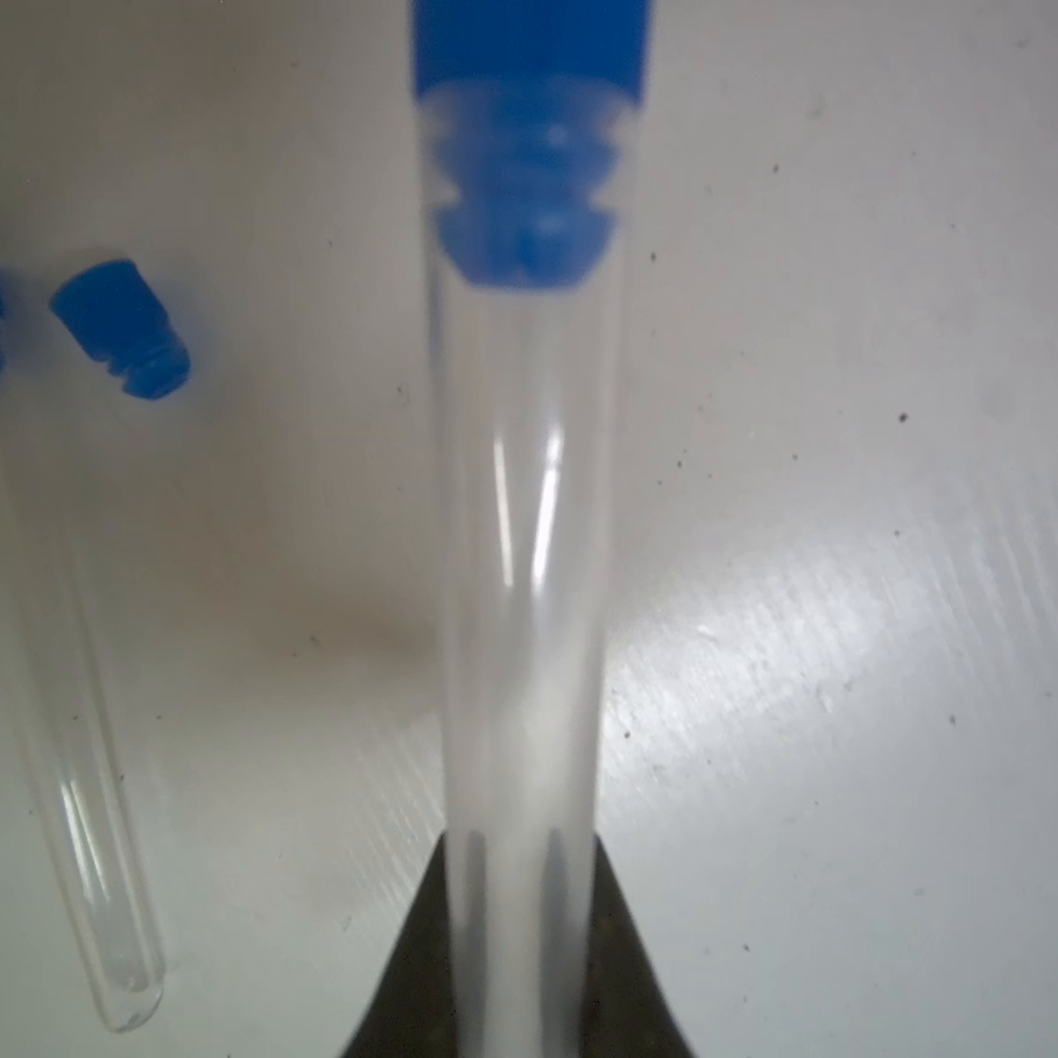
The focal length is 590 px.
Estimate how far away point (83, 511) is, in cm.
12.5
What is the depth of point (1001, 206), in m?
0.111
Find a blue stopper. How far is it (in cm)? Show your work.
Position in the image: (107, 306)
Edge pixels: (89, 356), (163, 306)
Apparent span = √((163 − 89)² + (356 − 306)²) = 89 px
Actual span ≈ 1.6 cm
Distance = focal length × actual span / apparent span = 590 × 1.6 / 89 = 10.6 cm
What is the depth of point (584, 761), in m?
0.134
